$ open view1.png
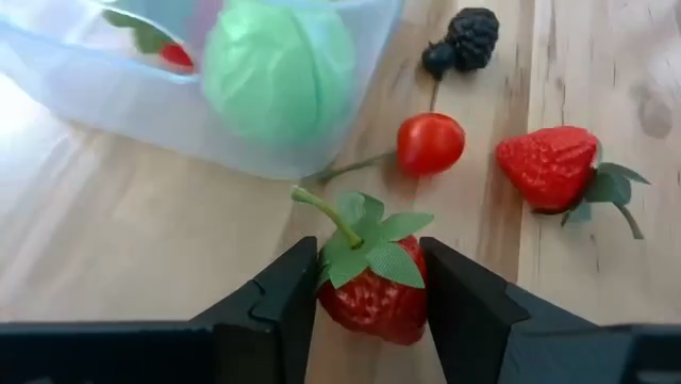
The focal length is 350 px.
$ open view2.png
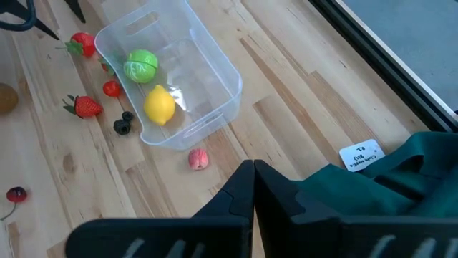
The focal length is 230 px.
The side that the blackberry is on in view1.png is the right.
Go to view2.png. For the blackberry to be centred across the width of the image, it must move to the right.
